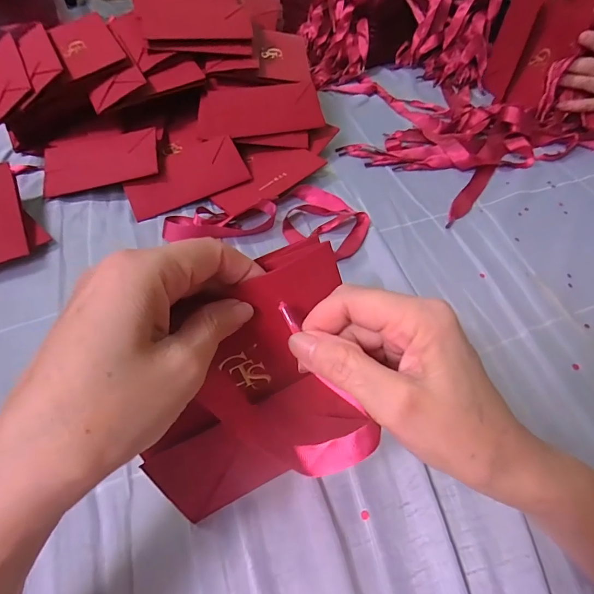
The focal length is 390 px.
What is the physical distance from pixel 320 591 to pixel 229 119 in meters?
0.47

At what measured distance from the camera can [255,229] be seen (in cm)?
42.5

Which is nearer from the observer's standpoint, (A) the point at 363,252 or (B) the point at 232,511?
(B) the point at 232,511

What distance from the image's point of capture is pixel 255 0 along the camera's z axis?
2.114 feet

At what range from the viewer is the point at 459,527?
0.25 metres

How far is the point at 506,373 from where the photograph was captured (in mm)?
317

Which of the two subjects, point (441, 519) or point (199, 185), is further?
point (199, 185)

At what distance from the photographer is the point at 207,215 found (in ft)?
1.43

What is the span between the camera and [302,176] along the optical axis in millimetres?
468

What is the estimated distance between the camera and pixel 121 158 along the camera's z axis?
1.484 ft

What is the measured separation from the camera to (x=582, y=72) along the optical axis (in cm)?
53.6

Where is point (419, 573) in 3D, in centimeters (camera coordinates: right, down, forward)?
(7.2, 16.3, 22.8)

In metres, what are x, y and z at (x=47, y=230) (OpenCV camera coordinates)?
(-0.270, -0.072, 0.420)

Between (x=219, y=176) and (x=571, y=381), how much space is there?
40.6cm

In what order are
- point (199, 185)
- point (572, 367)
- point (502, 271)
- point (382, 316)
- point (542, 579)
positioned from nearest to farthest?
point (382, 316)
point (542, 579)
point (572, 367)
point (502, 271)
point (199, 185)

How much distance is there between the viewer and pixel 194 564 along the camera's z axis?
0.756 feet

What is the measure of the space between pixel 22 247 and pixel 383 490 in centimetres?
39.3

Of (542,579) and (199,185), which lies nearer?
(542,579)

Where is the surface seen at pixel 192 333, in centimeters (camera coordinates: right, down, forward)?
(-4.1, 1.5, 15.4)

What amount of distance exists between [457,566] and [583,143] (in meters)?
0.58

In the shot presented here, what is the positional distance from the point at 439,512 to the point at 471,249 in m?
0.26

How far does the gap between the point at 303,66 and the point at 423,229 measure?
0.965 ft

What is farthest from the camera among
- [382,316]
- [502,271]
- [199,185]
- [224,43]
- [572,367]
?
[224,43]
